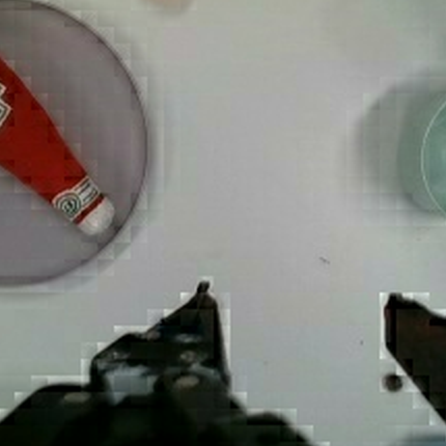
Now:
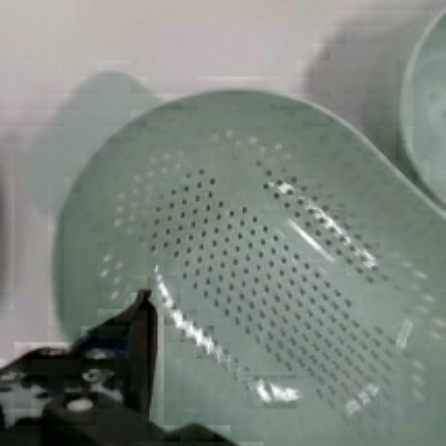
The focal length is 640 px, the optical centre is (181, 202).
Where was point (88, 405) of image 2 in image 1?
on the gripper
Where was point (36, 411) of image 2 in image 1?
on the gripper
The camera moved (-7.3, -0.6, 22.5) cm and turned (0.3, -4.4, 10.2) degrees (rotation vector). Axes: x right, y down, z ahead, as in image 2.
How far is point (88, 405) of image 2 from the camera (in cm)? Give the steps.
Match in image 1: it moves with the camera, so can't triangulate
Depth ≈ 10.1 cm
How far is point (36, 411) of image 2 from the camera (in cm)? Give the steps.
Match in image 1: it moves with the camera, so can't triangulate
Depth ≈ 10.3 cm
